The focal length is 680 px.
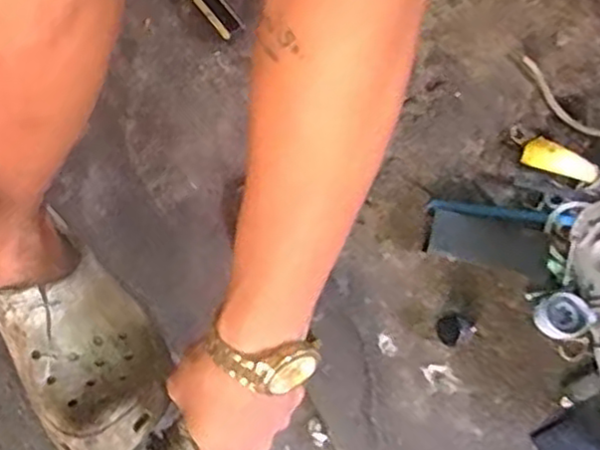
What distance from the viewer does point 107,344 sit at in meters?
0.512

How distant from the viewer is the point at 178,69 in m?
0.664

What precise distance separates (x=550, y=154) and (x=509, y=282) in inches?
4.74

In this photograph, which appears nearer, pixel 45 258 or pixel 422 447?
pixel 45 258

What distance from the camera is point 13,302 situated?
0.475 metres

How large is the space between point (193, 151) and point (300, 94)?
0.338 metres

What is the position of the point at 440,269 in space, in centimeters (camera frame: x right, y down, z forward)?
(11.5, 3.7, 63.6)

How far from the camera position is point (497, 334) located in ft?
2.060

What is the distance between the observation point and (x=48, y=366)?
48.2 centimetres

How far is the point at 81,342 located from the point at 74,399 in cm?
4.5

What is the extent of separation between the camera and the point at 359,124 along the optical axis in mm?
317

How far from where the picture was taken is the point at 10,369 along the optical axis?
0.554 meters

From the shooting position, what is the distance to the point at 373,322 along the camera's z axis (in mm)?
615

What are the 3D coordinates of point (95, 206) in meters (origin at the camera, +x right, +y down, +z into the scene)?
(-0.191, -0.017, 0.606)

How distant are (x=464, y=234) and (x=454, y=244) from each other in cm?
1.3

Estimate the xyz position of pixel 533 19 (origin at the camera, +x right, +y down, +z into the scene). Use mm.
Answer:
(217, -201, 716)

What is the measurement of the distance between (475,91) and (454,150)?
0.064m

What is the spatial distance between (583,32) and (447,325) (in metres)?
0.319

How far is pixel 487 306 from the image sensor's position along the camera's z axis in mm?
631

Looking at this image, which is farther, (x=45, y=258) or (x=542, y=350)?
(x=542, y=350)
